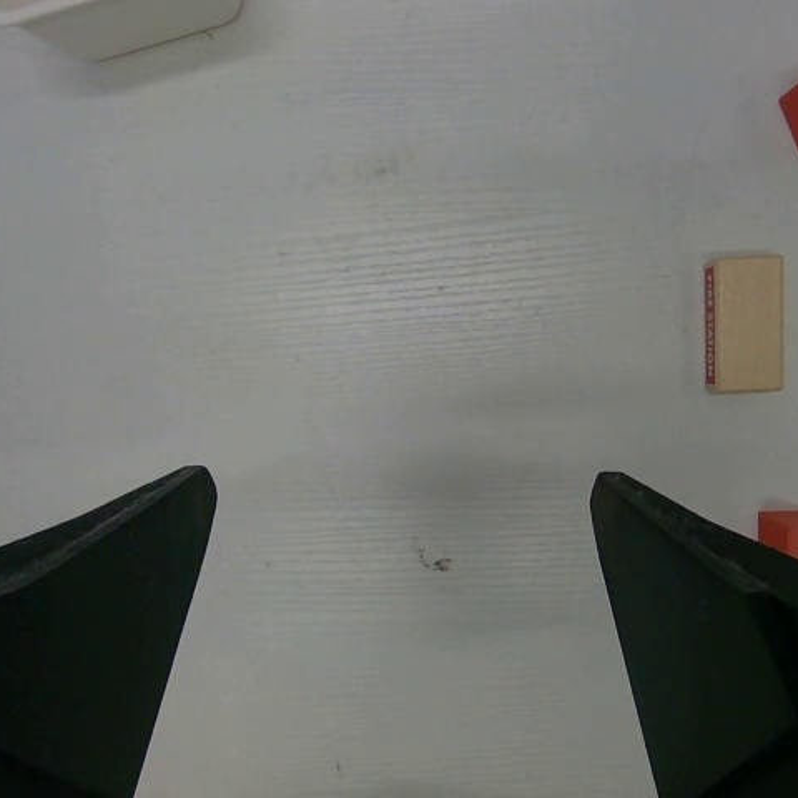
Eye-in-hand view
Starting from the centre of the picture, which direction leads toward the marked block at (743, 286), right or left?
right
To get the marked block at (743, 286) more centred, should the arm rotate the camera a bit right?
yes
